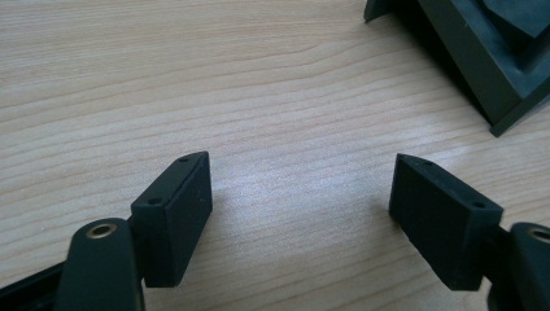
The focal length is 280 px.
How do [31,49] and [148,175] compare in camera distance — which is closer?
[148,175]

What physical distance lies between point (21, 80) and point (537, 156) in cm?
24.3

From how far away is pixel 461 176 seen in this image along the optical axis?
0.119m

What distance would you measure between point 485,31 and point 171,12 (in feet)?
0.530

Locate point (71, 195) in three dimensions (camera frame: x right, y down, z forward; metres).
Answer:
(-0.081, 0.016, 0.112)

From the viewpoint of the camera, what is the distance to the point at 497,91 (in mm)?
123

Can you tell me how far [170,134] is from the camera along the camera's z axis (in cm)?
12.7

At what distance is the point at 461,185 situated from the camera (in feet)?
0.237

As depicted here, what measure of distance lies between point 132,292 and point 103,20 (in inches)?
6.72

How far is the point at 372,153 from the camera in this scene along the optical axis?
12.4cm

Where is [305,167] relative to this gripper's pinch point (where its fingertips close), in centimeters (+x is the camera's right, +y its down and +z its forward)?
(0.3, -0.2, 0.7)

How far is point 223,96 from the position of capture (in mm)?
137

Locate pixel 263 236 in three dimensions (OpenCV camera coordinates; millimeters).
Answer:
(-4, 30, 106)

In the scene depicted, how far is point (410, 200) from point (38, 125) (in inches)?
6.15

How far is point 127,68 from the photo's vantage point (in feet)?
0.473

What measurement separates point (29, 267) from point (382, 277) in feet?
0.409

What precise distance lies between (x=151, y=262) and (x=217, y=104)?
0.085 metres

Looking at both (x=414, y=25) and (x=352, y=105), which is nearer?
(x=352, y=105)

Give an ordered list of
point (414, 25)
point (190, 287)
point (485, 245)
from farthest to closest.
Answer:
point (414, 25)
point (190, 287)
point (485, 245)

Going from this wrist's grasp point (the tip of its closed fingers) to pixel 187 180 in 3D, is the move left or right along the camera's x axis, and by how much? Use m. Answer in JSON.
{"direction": "left", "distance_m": 0.033}

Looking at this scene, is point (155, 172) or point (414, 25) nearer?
point (155, 172)

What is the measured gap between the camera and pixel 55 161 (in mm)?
118

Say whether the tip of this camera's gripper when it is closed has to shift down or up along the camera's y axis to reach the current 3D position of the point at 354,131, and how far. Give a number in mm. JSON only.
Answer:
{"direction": "up", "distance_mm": 19}

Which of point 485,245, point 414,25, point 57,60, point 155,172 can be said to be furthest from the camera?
point 414,25

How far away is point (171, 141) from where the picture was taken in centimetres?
12.5

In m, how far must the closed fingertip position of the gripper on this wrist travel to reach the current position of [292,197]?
0.010

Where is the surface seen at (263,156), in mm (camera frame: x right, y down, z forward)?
(-5, 0, 122)
